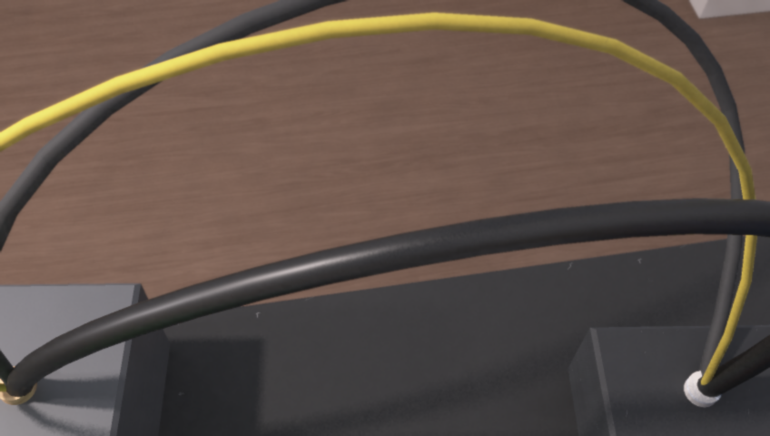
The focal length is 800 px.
- How far does the surface at [97, 222] lie from the point of view of this shot? [m] Number only.
= 1.266
- From this vantage point, how far off is the surface at [442, 92]? [m] Number only.
= 1.434
- what depth is the surface at [747, 108] at
[m] Number only.
= 1.429
- Estimate how far the surface at [747, 108] lies from the surface at [251, 285] in the physical scene. [m] Number only.
= 1.397
- dist the surface at [153, 392] to the surface at [97, 222]? [m] Number only.
= 0.963
- What's the distance between the surface at [80, 356] and the surface at [518, 237]? [m] Number only.
= 0.152
- Has the surface at [251, 285] got more than 0.49 metres of space between it and the camera?
= Nope.
- Relative to the camera, is the surface at [518, 237] nearer than the surface at [80, 356]?
= Yep.
